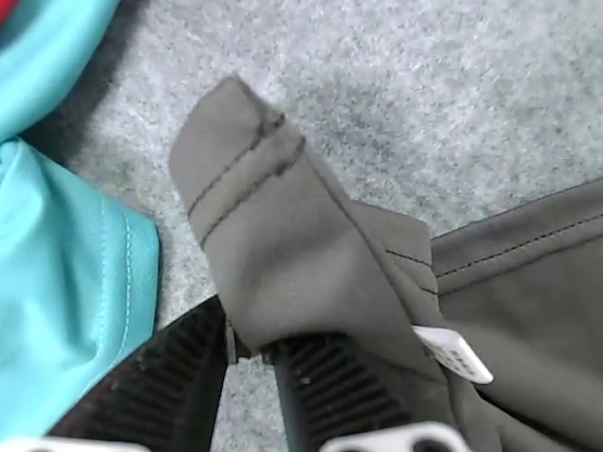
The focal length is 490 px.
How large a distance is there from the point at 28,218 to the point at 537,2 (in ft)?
0.497

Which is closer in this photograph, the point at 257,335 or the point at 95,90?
the point at 257,335

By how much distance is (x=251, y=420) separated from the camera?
161 millimetres

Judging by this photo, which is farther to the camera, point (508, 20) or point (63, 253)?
point (508, 20)

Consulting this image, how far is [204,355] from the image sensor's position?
101mm

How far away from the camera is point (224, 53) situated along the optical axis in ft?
0.463

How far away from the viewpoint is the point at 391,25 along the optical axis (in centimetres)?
14.5

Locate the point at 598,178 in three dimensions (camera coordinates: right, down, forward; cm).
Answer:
(9.1, -1.5, 15.8)

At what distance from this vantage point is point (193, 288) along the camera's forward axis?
0.495 feet

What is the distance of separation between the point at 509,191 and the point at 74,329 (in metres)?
0.132

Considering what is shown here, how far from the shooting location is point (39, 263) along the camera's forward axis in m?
0.117

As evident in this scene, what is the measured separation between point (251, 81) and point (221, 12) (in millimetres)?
21

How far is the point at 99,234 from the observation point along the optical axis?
5.23 inches

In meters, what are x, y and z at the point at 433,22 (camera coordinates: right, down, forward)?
(0.038, -0.059, 0.146)

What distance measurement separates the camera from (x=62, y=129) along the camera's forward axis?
14.0 cm

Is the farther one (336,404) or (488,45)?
(488,45)

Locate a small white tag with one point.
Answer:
[455, 356]

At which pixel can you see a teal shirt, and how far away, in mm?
(35, 286), 118 mm

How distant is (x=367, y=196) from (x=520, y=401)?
74 mm
